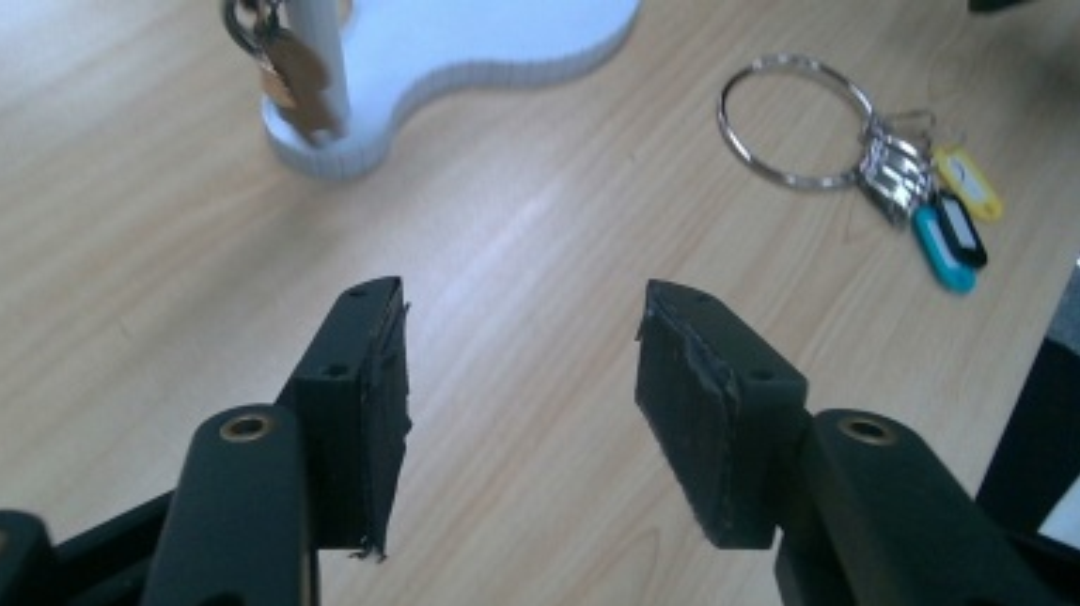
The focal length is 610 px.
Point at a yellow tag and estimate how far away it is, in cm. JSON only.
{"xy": [960, 173], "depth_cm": 32.1}
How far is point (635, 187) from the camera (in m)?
0.299
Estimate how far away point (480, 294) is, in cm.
26.6
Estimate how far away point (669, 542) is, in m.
0.235
